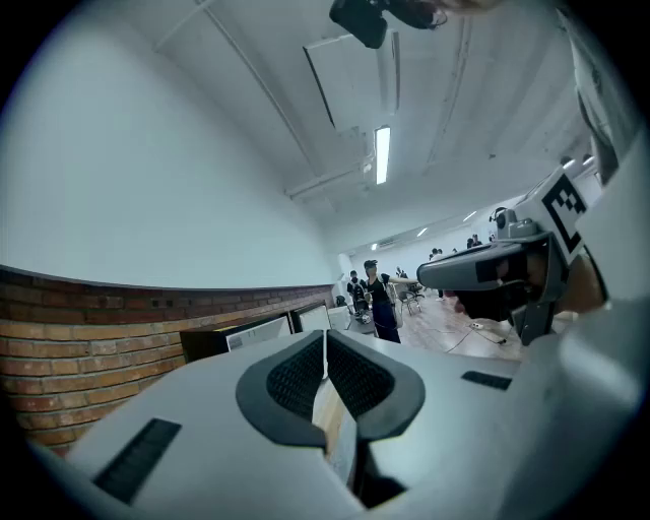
The 3D distance between pixel x=233, y=141 and pixel x=264, y=187 comes to 0.56 metres.
The 3D distance between pixel x=329, y=163 and pixel x=415, y=154 comes to 1.78 metres.
The 3D distance between pixel x=392, y=190 and pixel x=461, y=285 comes to 3.92 metres.
Pixel x=329, y=163 lies at roughly 2.33 metres from the camera.
Pixel x=392, y=190 is at a depth of 3.33 metres.
From the viewpoint of this photo, pixel x=358, y=148 is 2.13 metres away.
Looking through the camera, pixel x=415, y=154 is about 2.42 metres away.
Of pixel x=461, y=285 and pixel x=233, y=141, the one in front from the camera's view is pixel x=461, y=285.
